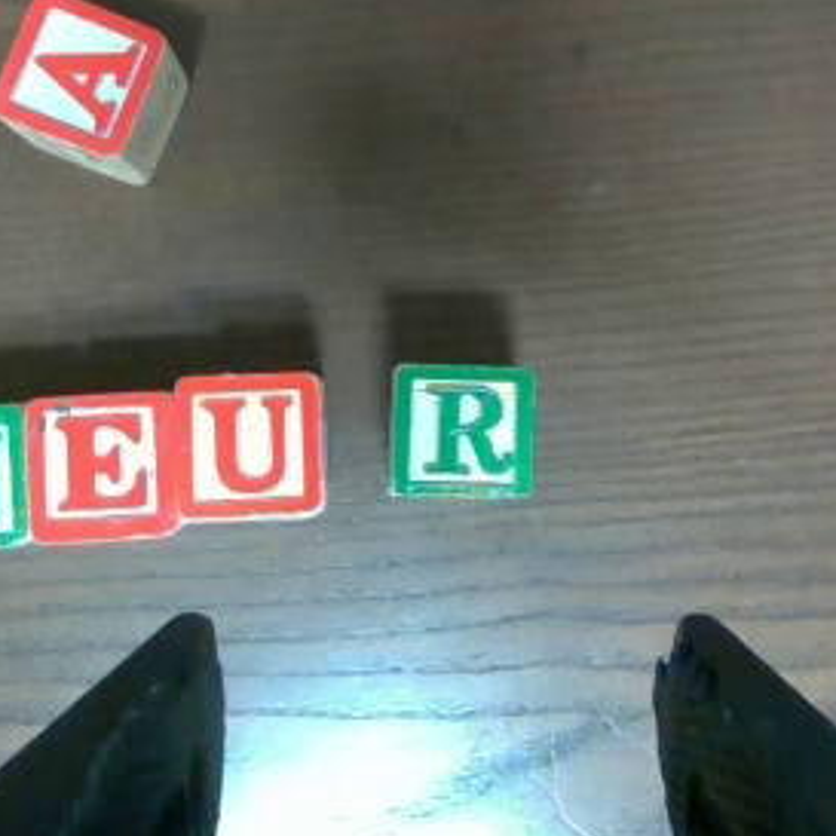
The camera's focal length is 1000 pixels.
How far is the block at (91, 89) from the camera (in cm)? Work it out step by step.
Actual size ≈ 3.3 cm
Endpoints: (64, 158), (121, 16)
Size in the image = √((121 - 64)² + (158 - 16)²) = 153 px
Distance from the camera = focal length · actual size / size in the image = 1000 · 3.3 / 153 = 21.6 cm
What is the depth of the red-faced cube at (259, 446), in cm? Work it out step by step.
Actual size ≈ 3.0 cm
Endpoints: (178, 449), (322, 445)
Size in the image = √((322 - 178)² + (449 - 445)²) = 144 px
Distance from the camera = focal length · actual size / size in the image = 1000 · 3.0 / 144 = 20.8 cm
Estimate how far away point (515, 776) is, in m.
0.236
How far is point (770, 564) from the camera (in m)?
0.244
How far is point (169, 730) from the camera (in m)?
0.081
